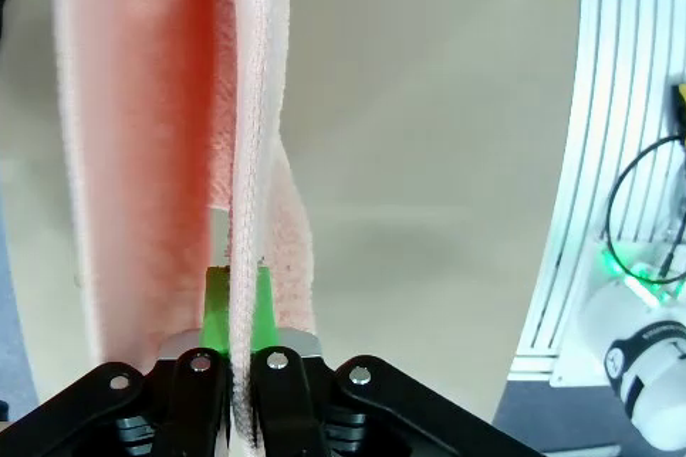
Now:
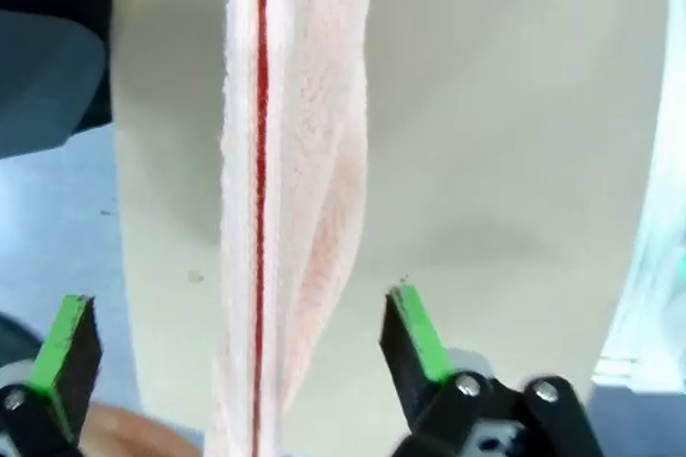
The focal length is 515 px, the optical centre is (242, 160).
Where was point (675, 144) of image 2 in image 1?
[585, 137]
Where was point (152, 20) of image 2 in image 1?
[33, 33]
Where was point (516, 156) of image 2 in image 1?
[408, 157]
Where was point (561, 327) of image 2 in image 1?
[472, 329]
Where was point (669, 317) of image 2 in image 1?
[592, 311]
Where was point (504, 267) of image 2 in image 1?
[405, 272]
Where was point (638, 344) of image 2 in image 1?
[561, 340]
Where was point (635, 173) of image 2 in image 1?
[539, 168]
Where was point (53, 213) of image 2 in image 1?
out of view
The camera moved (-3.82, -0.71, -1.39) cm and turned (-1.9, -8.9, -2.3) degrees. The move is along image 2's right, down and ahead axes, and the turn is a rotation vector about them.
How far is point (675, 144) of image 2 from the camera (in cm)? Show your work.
Same point in image 1: (585, 137)
Lens distortion: too large to triangulate
Estimated depth ≈ 49.7 cm
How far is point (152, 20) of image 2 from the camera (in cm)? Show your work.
Same point in image 1: (33, 33)
Lens distortion: too large to triangulate
Estimated depth ≈ 54.5 cm
